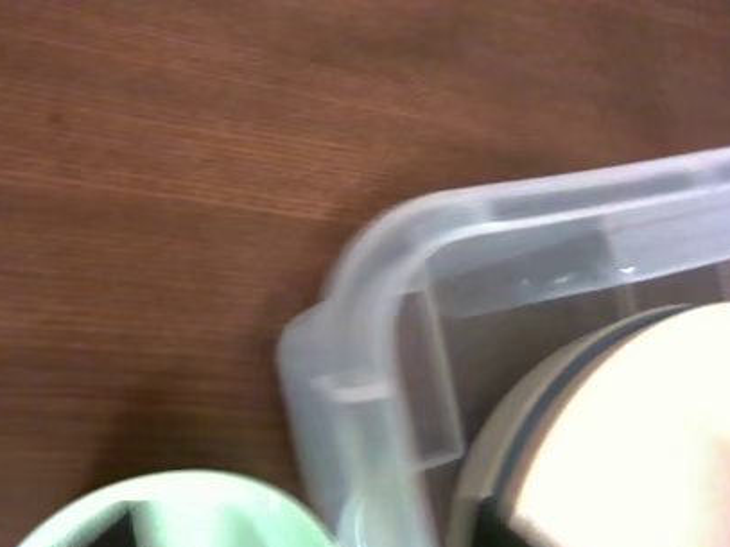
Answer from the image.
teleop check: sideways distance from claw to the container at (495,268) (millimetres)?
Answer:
From here, 83mm right.
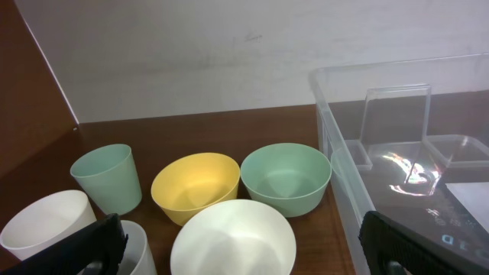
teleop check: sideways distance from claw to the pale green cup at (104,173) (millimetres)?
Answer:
From here, 174mm left.
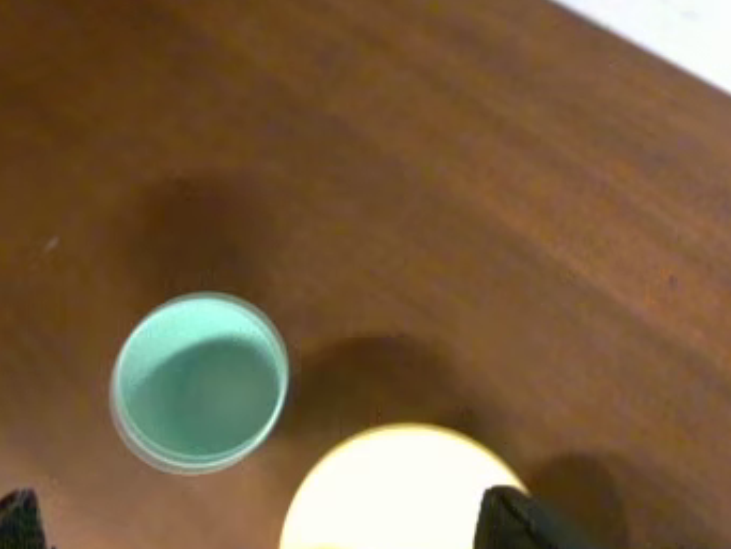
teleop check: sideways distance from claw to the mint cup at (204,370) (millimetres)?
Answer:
From here, 38mm left.
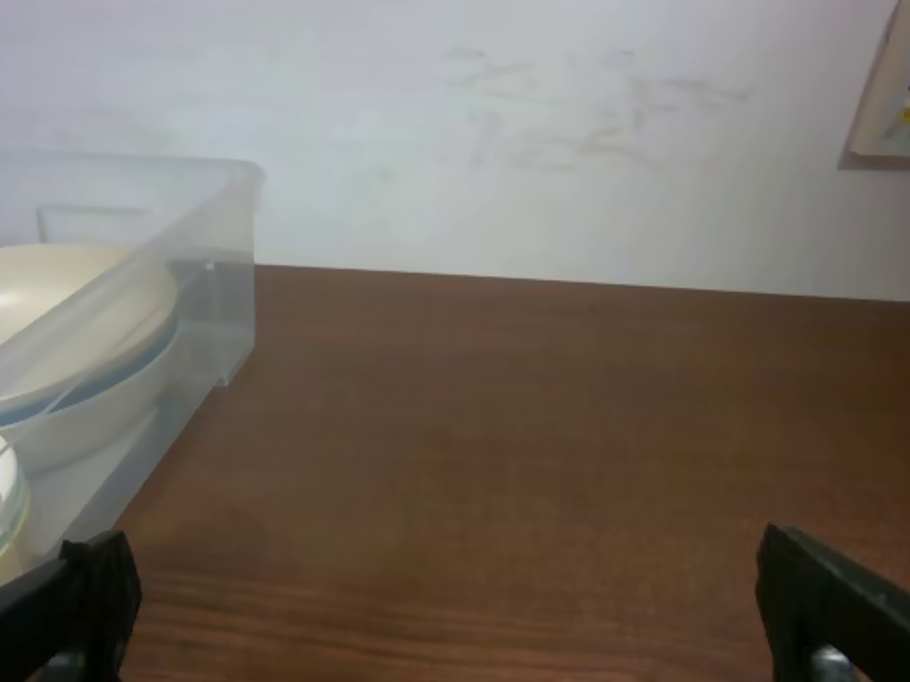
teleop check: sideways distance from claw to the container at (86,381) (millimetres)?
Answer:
From here, 159mm left.
